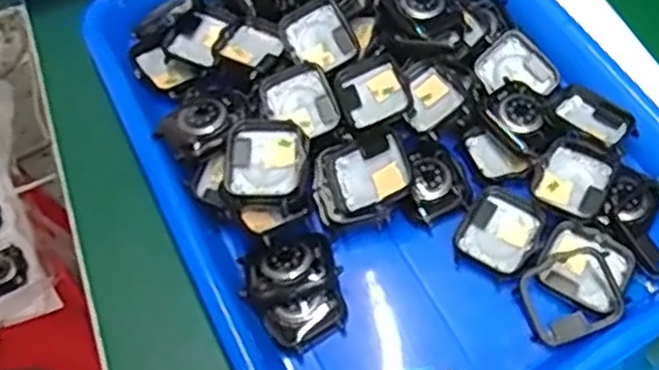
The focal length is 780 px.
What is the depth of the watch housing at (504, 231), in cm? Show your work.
Endpoints: (467, 213), (535, 251)
True size ≈ 4.0 cm
Apparent size = sqrt((535 - 467)^2 + (251 - 213)^2) = 78 px
Distance from the camera = focal length * true size / apparent size = 780 * 4.0 / 78 = 40.0 cm
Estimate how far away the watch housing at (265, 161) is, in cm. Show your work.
Endpoints: (224, 161), (309, 161)
True size ≈ 4.3 cm
Apparent size = 309 - 224 = 85 px
Distance from the camera = focal length * true size / apparent size = 780 * 4.3 / 85 = 39.5 cm
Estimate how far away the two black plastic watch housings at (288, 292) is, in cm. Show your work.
Endpoints: (293, 233), (293, 352)
True size ≈ 5.7 cm
Apparent size = 352 - 233 = 119 px
Distance from the camera = focal length * true size / apparent size = 780 * 5.7 / 119 = 37.4 cm
